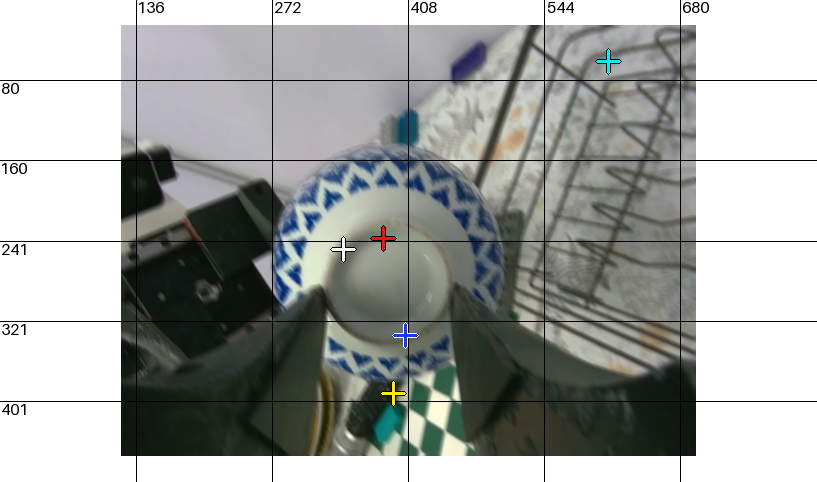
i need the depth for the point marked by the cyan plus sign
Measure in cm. 40.4 cm
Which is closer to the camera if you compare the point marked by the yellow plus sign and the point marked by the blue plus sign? the point marked by the blue plus sign
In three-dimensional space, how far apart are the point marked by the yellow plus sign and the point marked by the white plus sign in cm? 42.5 cm
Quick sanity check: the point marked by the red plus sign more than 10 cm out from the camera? yes
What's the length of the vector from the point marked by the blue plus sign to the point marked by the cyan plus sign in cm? 39.6 cm
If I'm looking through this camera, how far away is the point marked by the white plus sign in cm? 14.1 cm
